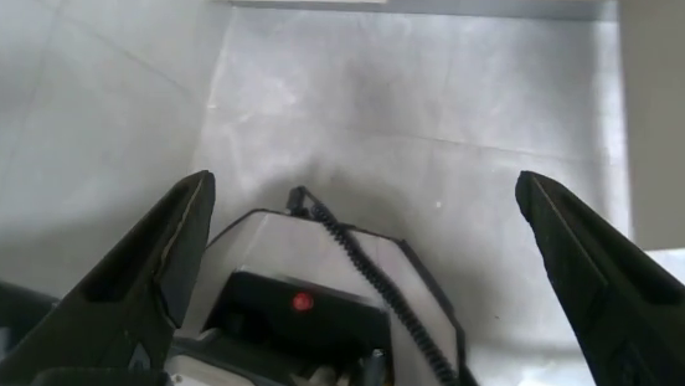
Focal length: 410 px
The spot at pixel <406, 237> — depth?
I'd say 81.6cm.

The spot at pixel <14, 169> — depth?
I'd say 63.6cm.

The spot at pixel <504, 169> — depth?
I'd say 78.3cm.

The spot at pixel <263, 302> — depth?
I'd say 59.9cm.

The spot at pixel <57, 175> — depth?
I'd say 70.2cm.

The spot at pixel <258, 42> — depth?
I'd say 100.1cm.

